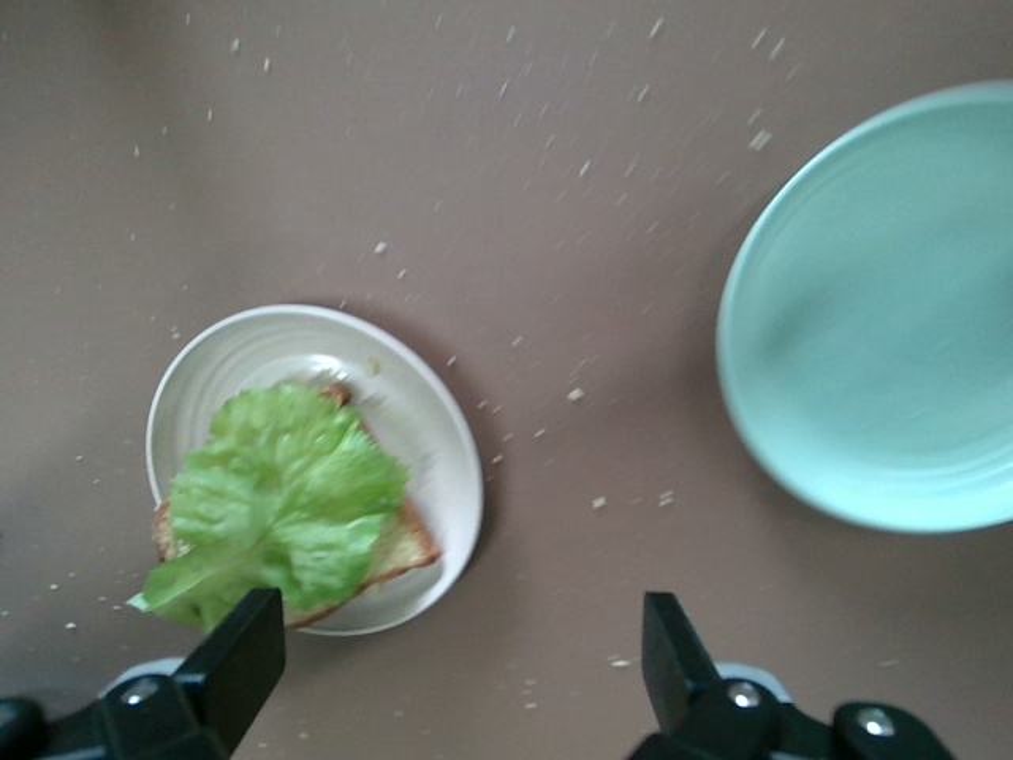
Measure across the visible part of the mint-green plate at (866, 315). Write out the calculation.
Physical size ≈ 18.6 cm
Opposite edges: (865, 122), (865, 524)
Apparent size = 524 - 122 = 402 px
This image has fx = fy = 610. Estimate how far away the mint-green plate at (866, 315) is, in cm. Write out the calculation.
Depth = focal length * physical size / apparent size = 610 * 18.6 / 402 = 28.2 cm
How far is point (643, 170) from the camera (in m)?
0.297
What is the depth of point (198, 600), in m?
0.311
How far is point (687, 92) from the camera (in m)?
0.286
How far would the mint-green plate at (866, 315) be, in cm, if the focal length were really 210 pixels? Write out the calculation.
Depth = focal length * physical size / apparent size = 210 * 18.6 / 402 = 9.7 cm
